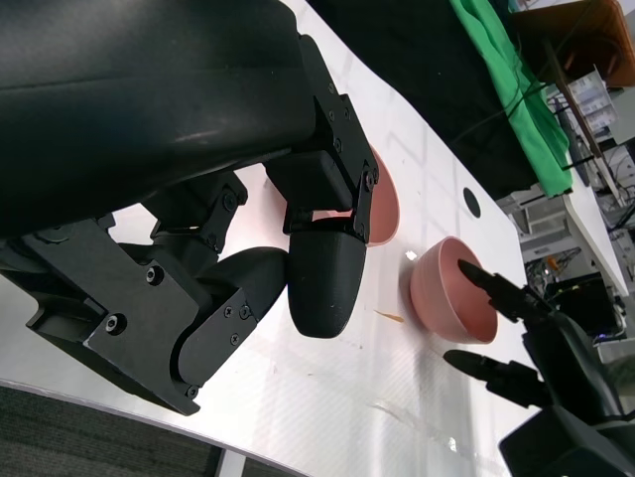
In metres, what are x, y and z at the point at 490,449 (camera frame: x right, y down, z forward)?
(0.191, 0.240, 0.444)

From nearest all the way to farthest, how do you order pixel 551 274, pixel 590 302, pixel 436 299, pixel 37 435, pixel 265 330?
pixel 265 330
pixel 436 299
pixel 37 435
pixel 590 302
pixel 551 274

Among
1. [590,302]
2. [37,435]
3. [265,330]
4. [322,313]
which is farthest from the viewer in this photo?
[590,302]

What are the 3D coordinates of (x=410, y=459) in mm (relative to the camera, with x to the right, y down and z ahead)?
(77, 195, 345)

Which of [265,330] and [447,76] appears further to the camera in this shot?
[447,76]

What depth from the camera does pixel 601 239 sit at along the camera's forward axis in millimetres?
1466

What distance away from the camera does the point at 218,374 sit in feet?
0.811

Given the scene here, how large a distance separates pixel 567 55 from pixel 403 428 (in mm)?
1035

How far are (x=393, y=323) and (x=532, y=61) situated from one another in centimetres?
96.5

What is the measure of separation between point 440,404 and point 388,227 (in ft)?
0.649

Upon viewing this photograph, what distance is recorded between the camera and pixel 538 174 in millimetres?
1017

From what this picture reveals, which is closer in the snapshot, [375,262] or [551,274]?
[375,262]

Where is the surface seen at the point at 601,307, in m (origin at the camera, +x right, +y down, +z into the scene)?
(1.551, 0.384, 2.166)

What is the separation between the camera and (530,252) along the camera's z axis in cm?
146.1

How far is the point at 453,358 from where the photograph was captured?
390 mm

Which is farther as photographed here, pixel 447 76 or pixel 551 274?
pixel 551 274

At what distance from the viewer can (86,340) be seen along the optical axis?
0.075 meters

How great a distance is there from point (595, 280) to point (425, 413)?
2.373 meters

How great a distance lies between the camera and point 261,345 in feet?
0.908

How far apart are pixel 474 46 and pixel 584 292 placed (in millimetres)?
2045

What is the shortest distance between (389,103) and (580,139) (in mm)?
1001

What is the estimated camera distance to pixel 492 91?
871mm

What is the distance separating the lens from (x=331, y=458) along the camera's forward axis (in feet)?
0.938
